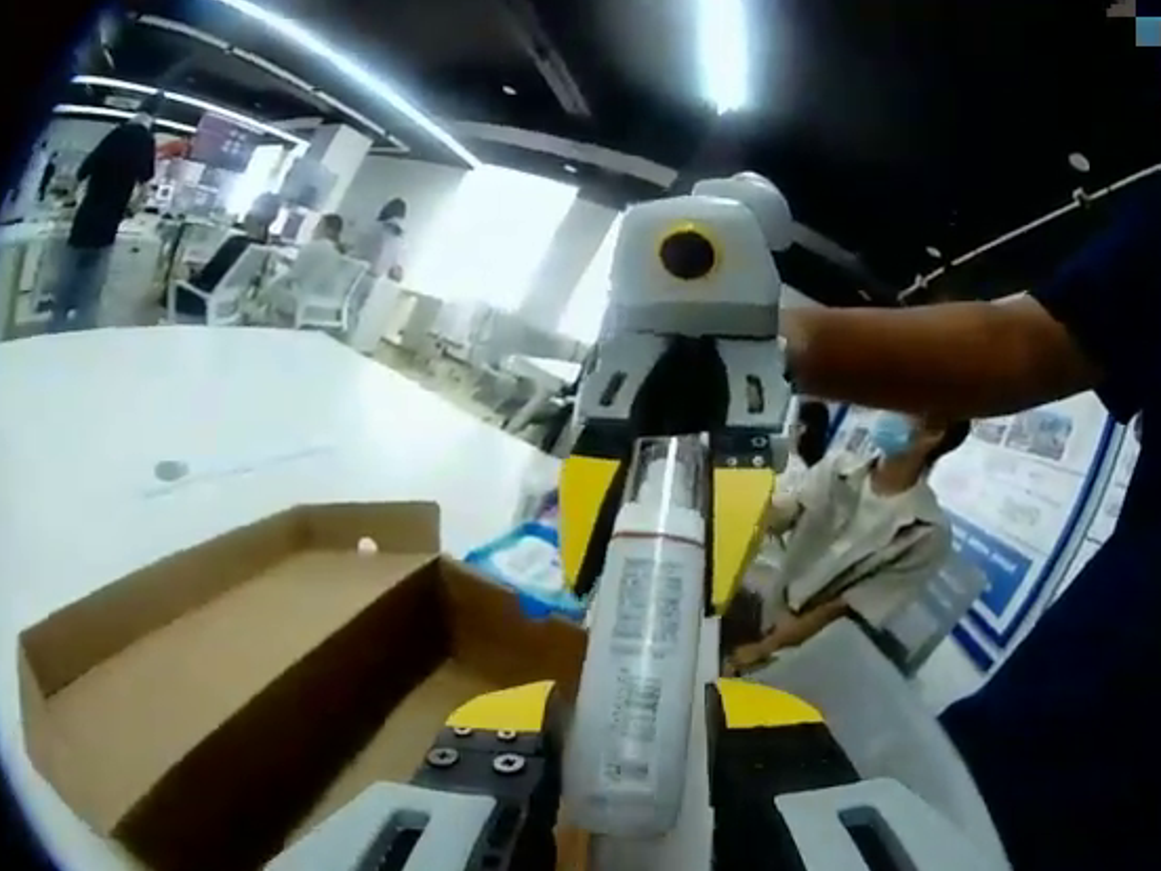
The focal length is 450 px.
The width of the white bottle at 632,718 is 2.6 cm.
The z-distance from the camera to the white bottle at 632,718 is 8.9 cm.
